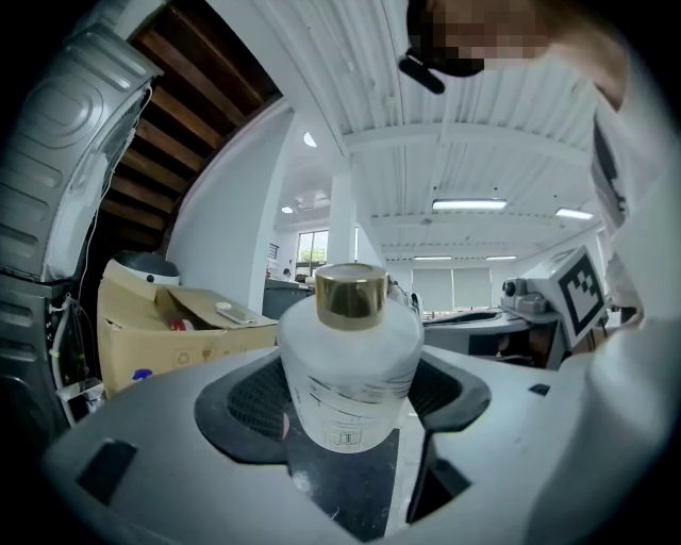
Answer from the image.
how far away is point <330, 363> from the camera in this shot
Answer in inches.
2.6 inches, roughly.

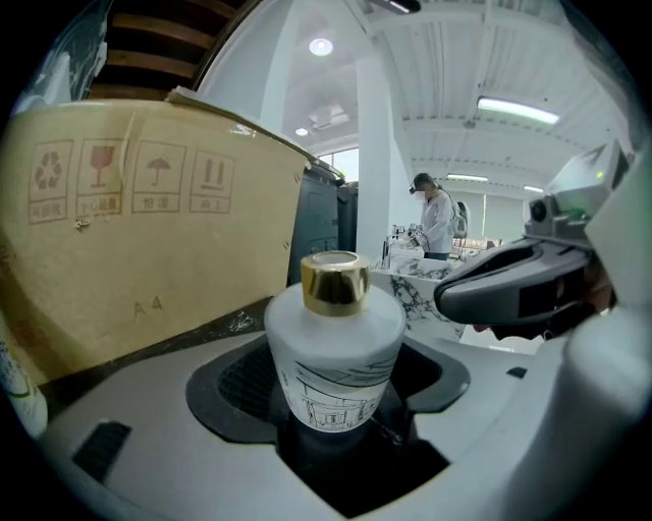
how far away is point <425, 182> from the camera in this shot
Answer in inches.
49.4 inches, roughly.

